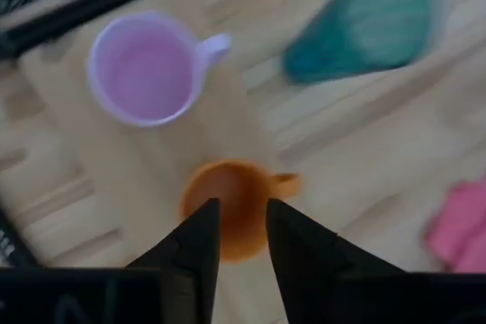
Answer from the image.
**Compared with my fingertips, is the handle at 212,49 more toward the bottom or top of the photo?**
top

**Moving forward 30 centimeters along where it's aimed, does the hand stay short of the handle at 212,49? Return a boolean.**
false

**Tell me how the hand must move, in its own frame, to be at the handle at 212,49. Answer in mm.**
left 17 millimeters; up 63 millimeters; forward 168 millimeters

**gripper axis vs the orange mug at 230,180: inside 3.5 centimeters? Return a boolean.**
false

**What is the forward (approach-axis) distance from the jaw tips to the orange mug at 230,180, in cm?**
14.9 centimeters

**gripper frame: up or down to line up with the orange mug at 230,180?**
down

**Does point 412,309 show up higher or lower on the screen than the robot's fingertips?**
lower

